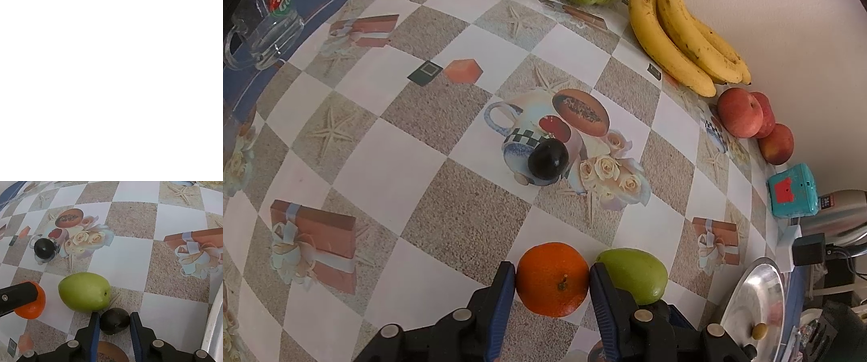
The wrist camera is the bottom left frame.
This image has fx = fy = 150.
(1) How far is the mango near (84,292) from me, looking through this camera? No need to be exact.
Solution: 0.12 m
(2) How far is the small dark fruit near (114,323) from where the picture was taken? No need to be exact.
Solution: 0.11 m
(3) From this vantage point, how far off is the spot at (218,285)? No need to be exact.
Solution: 0.12 m
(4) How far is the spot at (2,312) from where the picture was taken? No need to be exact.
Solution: 0.08 m
